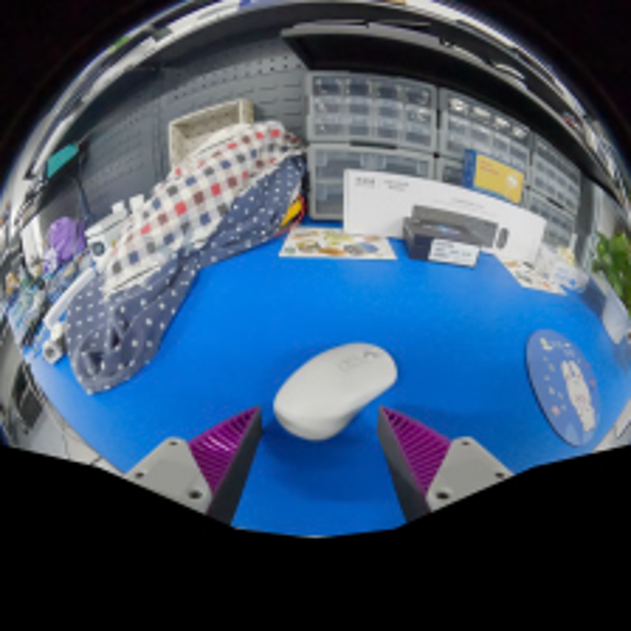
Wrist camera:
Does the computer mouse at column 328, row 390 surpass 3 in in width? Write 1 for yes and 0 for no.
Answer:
0
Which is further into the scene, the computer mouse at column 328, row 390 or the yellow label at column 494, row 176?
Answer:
the yellow label
